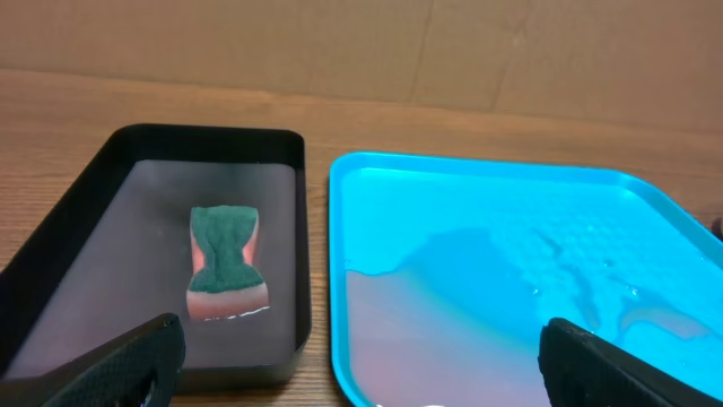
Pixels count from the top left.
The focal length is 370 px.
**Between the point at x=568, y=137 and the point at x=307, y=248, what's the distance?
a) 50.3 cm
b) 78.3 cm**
a) 50.3 cm

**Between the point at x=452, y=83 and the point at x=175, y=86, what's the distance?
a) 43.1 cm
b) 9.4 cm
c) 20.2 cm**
a) 43.1 cm

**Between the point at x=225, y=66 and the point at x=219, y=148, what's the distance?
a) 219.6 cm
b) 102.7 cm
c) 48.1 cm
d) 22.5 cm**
d) 22.5 cm

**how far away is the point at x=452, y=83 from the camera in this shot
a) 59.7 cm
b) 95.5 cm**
a) 59.7 cm

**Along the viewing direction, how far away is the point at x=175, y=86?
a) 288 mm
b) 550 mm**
b) 550 mm

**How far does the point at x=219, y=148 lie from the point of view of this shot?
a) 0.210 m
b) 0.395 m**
b) 0.395 m

